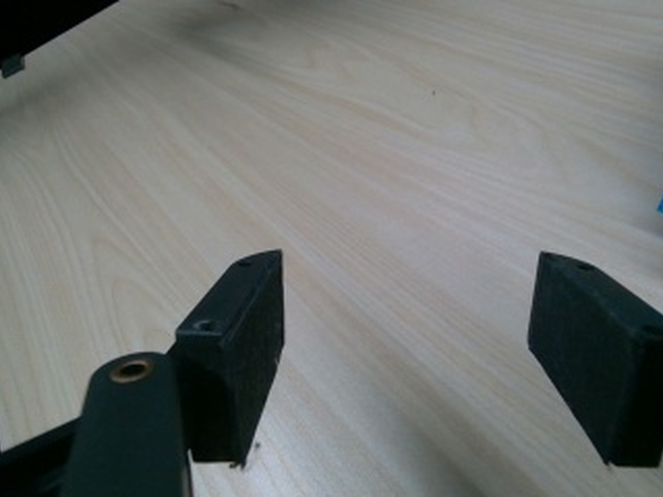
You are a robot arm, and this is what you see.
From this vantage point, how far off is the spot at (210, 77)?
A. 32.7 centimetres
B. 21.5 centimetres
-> A.
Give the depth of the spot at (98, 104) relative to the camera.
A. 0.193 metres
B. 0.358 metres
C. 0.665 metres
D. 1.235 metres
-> B.
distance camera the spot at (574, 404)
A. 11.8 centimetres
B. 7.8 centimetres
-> B.
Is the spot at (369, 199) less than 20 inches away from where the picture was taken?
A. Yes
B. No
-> A.
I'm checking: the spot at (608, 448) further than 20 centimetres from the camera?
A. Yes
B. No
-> B.
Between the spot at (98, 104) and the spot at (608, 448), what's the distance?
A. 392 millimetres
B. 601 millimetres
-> A.
